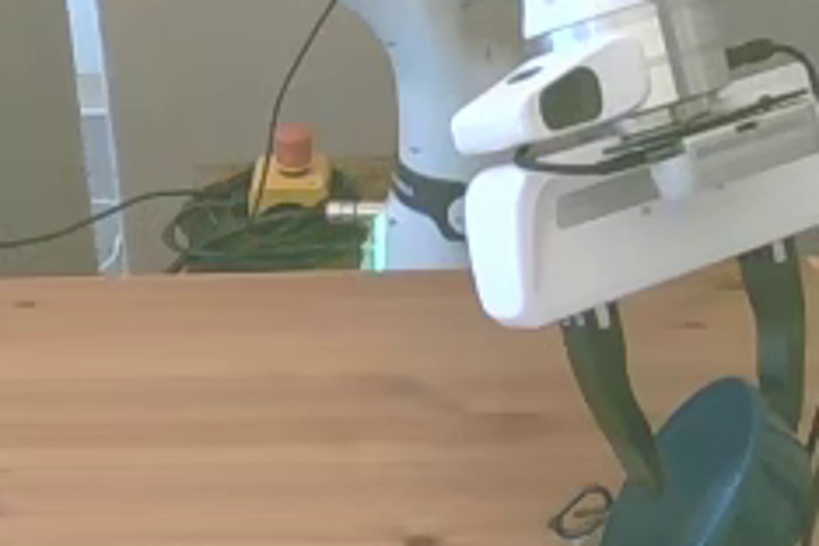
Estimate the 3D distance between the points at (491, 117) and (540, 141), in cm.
2.6
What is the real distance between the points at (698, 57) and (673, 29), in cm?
1.8
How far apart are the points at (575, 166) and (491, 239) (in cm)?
4.9
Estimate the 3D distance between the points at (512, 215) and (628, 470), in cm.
14.6
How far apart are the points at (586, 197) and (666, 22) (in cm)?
8.2
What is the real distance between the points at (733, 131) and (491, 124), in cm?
13.0
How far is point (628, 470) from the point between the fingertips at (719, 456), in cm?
5.0
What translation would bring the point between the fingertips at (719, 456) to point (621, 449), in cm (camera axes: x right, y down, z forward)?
-5.3, -0.4, -1.8
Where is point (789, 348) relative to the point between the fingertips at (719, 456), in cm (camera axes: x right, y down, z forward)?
3.4, -5.3, -0.1
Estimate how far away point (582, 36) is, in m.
0.610
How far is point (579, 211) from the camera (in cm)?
62.4
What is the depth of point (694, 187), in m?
0.643
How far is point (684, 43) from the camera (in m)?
0.606
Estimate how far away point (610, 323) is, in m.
0.637
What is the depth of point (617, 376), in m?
0.640
